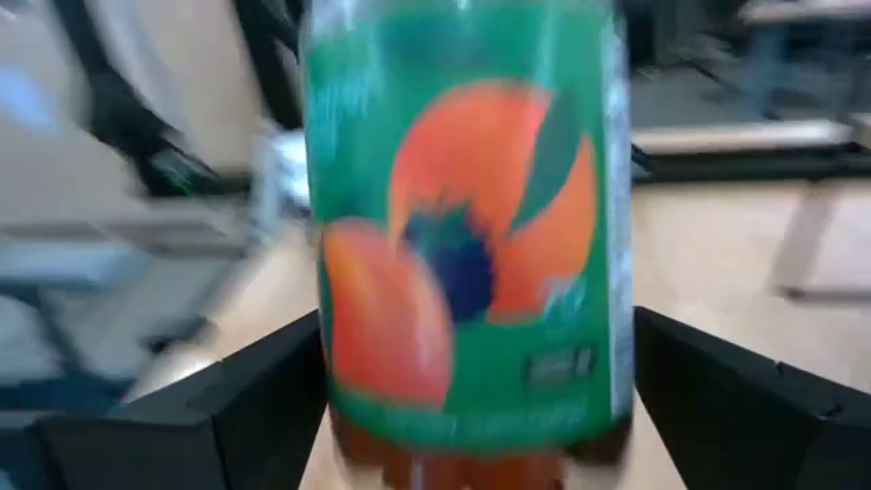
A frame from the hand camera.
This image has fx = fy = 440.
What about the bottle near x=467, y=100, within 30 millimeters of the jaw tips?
No.
